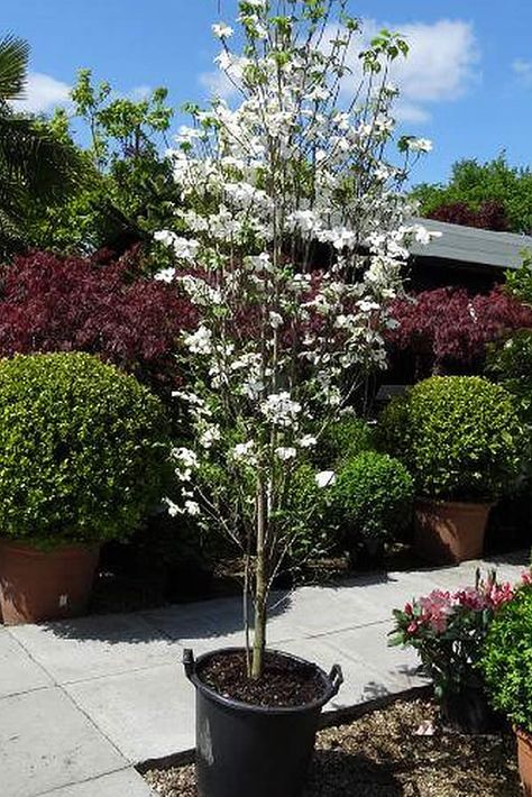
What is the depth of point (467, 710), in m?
3.932
